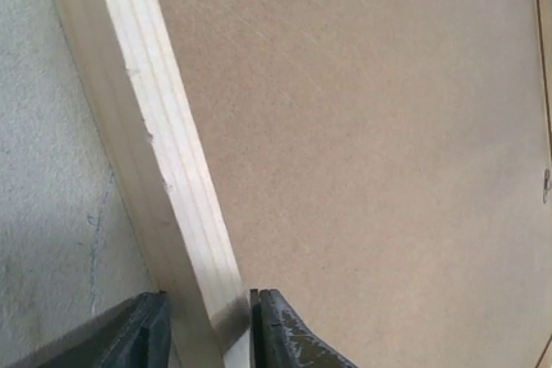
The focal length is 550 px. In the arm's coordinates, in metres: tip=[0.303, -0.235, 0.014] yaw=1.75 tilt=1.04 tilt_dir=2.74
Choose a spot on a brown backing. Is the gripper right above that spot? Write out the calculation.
Brown backing: pixel (350, 5)
Where the gripper would land: (208, 302)
Gap right in the image ≈ 0.084 m
Gap up in the image ≈ 0.104 m
Image right, in the arm's axes = (cos(yaw), sin(yaw)) = (cos(1.75), sin(1.75)) = (-0.178, 0.984)
Image up, in the arm's axes = (-sin(yaw), cos(yaw)) = (-0.984, -0.178)
Move = gap right · image right + gap up · image up = 0.084 · (-0.178, 0.984) + 0.104 · (-0.984, -0.178) = (-0.117, 0.064) m
New position = tip + move = (0.303, -0.235) + (-0.117, 0.064) = (0.186, -0.171) m
Length of the move = √((-0.117)² + 0.064²) = 0.133 m
Lined up (within 0.02 m)? 0.133 ≥ 0.02, so no
